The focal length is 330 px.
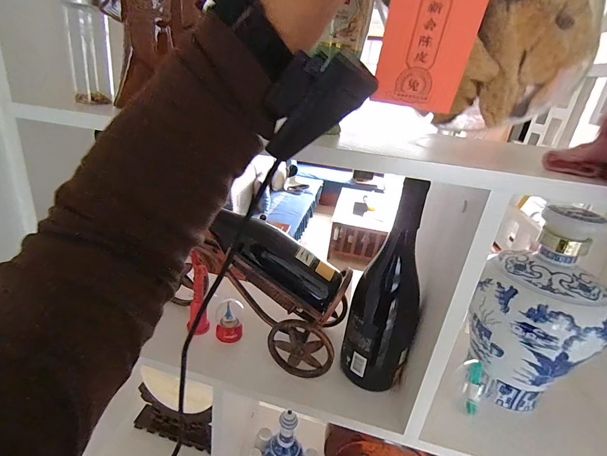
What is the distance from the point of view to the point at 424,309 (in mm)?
440

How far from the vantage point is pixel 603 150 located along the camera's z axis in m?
0.283

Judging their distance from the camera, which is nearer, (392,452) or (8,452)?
(8,452)

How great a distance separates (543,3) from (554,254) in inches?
12.06

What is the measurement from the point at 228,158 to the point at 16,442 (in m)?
0.181

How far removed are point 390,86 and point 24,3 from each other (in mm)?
413

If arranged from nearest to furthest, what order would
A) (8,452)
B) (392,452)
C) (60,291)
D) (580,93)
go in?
1. (8,452)
2. (60,291)
3. (392,452)
4. (580,93)

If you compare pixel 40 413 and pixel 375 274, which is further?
pixel 375 274

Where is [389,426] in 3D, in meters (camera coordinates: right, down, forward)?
(0.111, 0.262, 0.460)

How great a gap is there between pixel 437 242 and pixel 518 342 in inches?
5.66

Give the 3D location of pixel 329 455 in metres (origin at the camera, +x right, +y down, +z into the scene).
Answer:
(0.039, 0.378, 0.574)

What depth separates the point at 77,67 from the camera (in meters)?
0.373

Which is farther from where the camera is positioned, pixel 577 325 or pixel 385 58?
pixel 577 325

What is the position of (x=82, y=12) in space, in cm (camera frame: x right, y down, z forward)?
(-25.6, -25.0, 35.5)

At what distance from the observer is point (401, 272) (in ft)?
1.376

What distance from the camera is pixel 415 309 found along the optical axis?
435 mm

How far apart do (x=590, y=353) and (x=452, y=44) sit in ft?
1.281

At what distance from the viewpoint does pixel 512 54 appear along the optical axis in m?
0.235

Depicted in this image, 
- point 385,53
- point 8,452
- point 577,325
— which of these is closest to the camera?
point 8,452

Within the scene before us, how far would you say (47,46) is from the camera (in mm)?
365

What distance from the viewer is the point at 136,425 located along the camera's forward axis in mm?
677

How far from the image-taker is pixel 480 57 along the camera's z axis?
24.0 cm

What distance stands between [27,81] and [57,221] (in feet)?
0.956
